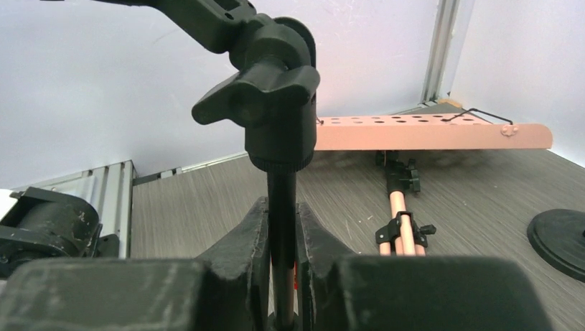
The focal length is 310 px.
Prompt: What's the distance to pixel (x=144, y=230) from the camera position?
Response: ~0.462 meters.

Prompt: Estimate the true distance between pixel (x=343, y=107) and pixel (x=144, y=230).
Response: ~0.501 meters.

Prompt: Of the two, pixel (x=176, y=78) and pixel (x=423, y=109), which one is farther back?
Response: Pixel (x=423, y=109).

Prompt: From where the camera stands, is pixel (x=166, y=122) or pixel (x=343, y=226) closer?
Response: Pixel (x=343, y=226).

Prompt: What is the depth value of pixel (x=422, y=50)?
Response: ~0.736 meters.

